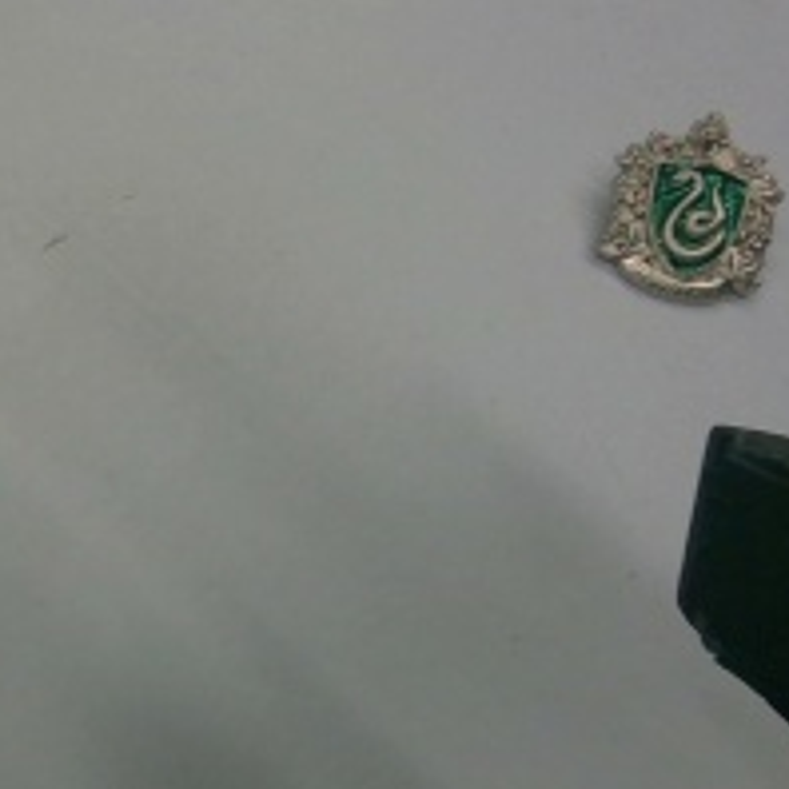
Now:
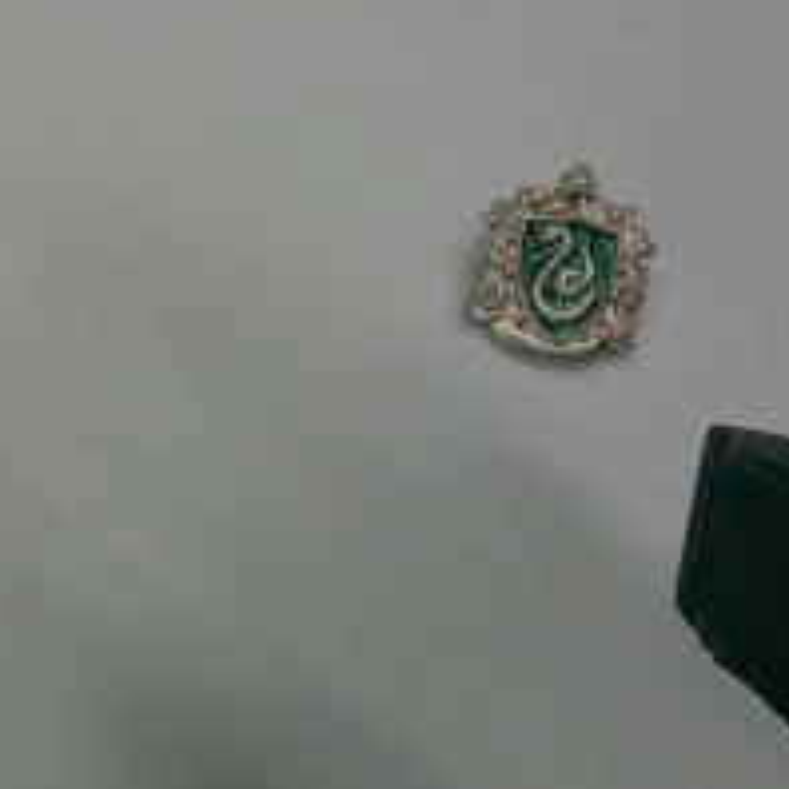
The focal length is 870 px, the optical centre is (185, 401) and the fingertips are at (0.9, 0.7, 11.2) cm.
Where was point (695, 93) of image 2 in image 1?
out of view
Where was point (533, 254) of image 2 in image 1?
[665, 194]
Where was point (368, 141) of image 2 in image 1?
[503, 90]
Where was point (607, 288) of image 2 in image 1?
[735, 231]
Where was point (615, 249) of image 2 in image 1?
[744, 194]
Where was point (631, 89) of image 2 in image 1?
[753, 56]
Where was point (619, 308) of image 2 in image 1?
[746, 250]
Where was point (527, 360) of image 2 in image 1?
[654, 296]
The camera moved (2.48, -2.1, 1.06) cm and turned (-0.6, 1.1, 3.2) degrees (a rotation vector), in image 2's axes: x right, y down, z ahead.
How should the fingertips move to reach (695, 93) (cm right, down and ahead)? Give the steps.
Same point in image 1: out of view, so can't triangulate
Depth by eye ≈ 20.1 cm
Right of the camera = (x − centre x) × depth ÷ focal length = (695 − 185) × 20.1 ÷ 870 = 11.8 cm
Down from the camera = (y − centre y) × depth ÷ focal length = (93 − 401) × 20.1 ÷ 870 = -7.1 cm
From the fingertips = (right, down, depth) − fingertips = (11.8, -7.1, 20.1) − (0.9, 0.7, 11.2) = (10.9, -7.8, 8.9) cm
If I closed now, would that point be between the fingertips? no
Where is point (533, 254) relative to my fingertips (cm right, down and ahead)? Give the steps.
Same point in image 1: (665, 194)
Lens distortion: small
Corrected for the turn = (665, 194) rotated by (0.6, -1.1, -3.2) degrees = (632, 161)
Shift in x = 632 − 533 = 99 px
Pixels from centre = 632 − 185 = 447 px
Depth = (focal length × move right − pixels from centre × move ahead) ÷ shift = (870 × 2.48 − 447 × 1.06) ÷ 99 = (2157.6 − 473.82) ÷ 99 = 1683.78 ÷ 99 = 17.0 cm
Right of the camera = (x − centre x) × depth ÷ focal length = (533 − 185) × 17.0 ÷ 870 = 6.8 cm
Down from the camera = (y − centre y) × depth ÷ focal length = (254 − 401) × 17.0 ÷ 870 = -2.9 cm
From the fingertips = (right, down, depth) − fingertips = (6.8, -2.9, 17.0) − (0.9, 0.7, 11.2) = (5.9, -3.6, 5.8) cm
If I closed now, would that point be between the fingertips? no
